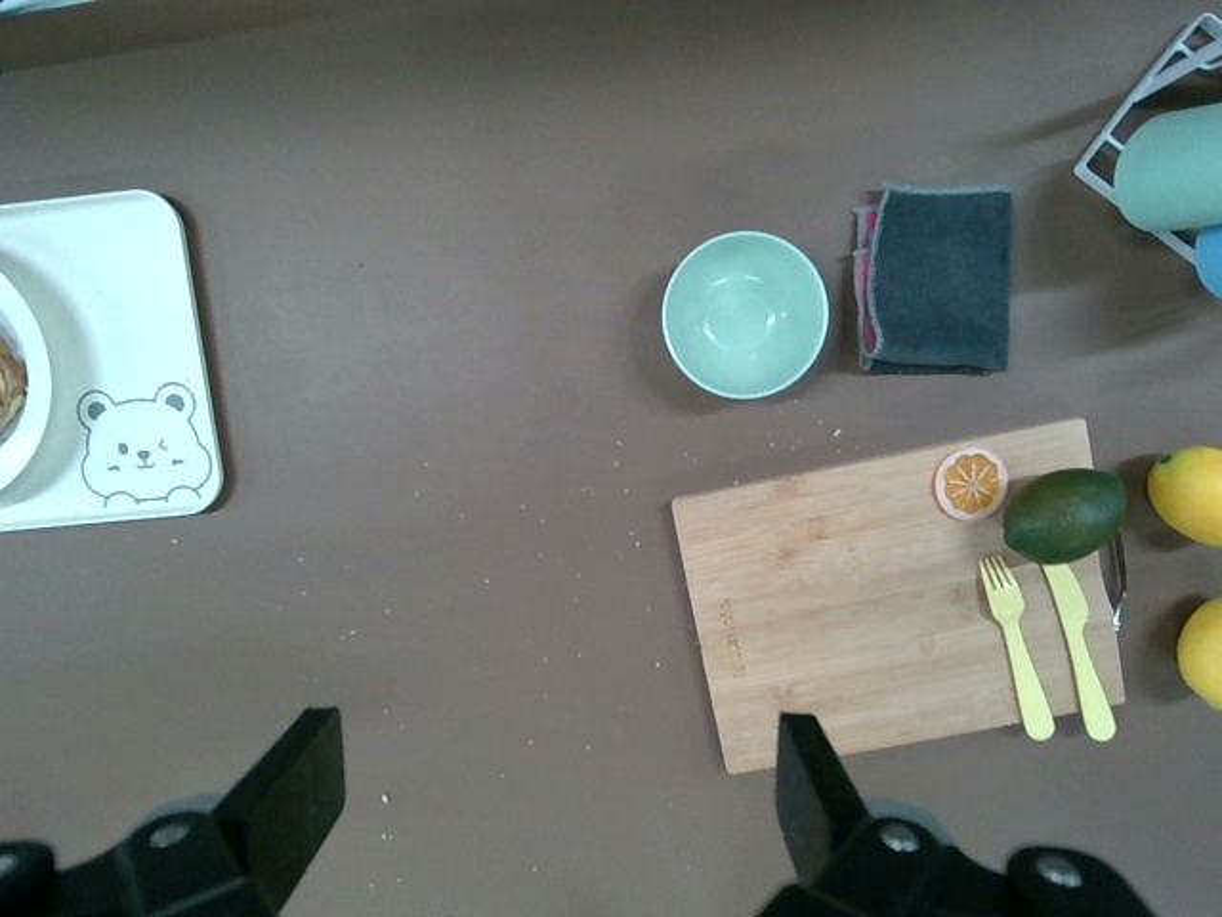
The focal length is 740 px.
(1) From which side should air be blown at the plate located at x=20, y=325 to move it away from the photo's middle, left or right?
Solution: Right.
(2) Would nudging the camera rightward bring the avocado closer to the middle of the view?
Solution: Yes.
